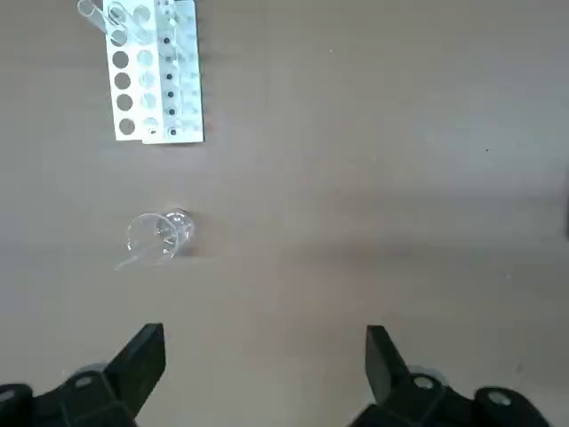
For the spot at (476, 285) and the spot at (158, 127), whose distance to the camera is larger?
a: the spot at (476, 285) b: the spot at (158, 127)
a: the spot at (476, 285)

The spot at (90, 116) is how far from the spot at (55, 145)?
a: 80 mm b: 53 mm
a: 80 mm

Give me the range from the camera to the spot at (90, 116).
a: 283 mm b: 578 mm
b: 578 mm

